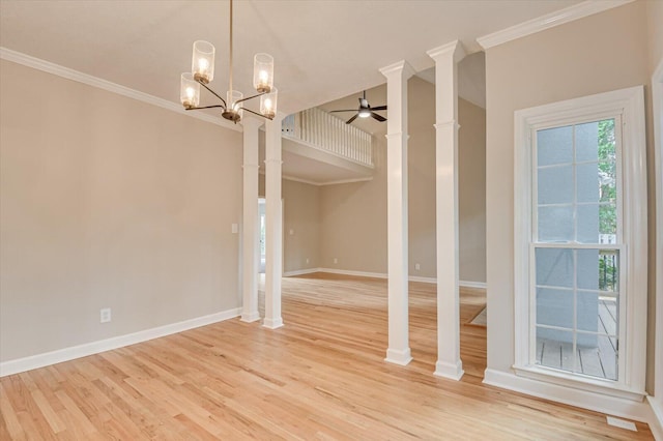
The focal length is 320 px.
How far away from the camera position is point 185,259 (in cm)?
396

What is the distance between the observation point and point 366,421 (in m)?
2.00

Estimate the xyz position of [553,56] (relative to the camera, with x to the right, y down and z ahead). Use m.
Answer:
(1.63, -1.20, 2.31)

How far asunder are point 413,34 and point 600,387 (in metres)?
2.86

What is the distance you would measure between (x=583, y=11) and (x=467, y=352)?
9.73 ft

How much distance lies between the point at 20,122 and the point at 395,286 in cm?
365

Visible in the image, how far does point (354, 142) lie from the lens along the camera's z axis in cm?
773

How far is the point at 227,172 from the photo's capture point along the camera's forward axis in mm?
4387

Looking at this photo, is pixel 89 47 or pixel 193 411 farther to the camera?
pixel 89 47

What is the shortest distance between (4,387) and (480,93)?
24.5 ft

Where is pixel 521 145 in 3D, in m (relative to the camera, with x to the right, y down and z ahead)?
(1.44, -0.57, 2.40)

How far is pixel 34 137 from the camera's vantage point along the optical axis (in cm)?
285

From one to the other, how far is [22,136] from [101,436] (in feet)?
8.54

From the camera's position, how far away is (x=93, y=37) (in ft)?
8.35

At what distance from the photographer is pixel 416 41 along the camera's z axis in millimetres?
2607

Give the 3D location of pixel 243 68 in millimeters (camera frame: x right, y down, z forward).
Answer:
(-849, -1471, 3059)

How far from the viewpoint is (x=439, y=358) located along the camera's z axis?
105 inches

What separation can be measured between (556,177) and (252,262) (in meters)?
3.53

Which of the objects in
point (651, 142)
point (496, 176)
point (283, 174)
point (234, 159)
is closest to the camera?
point (651, 142)

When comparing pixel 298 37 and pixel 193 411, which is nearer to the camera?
pixel 193 411

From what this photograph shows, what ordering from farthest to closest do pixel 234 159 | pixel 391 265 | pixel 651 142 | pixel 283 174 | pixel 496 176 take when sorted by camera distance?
pixel 283 174 → pixel 234 159 → pixel 391 265 → pixel 496 176 → pixel 651 142

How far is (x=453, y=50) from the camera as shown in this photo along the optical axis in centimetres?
262

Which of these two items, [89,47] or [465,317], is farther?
[465,317]
